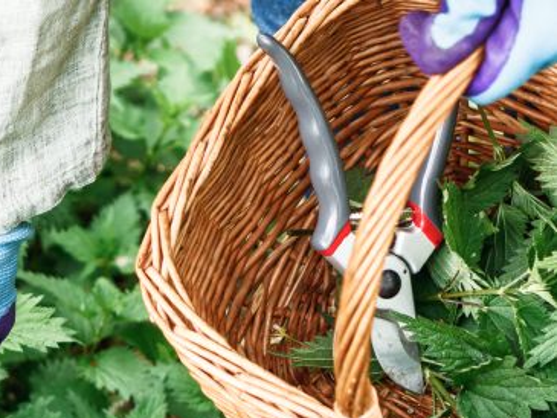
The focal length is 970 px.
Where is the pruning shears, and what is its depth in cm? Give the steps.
Pixel: (341, 220)
Edge pixels: (270, 37), (423, 391)
Size in the image = √((423 - 270)² + (391 - 37)²) = 386 px
Physical size ≈ 23.8 cm
Distance from the camera = focal length × physical size / size in the image = 970 × 23.8 / 386 = 59.8 cm
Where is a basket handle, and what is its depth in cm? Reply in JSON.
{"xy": [371, 266], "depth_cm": 43.0}
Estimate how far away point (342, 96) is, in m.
0.668
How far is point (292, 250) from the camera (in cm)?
66.1
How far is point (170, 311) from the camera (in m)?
0.512
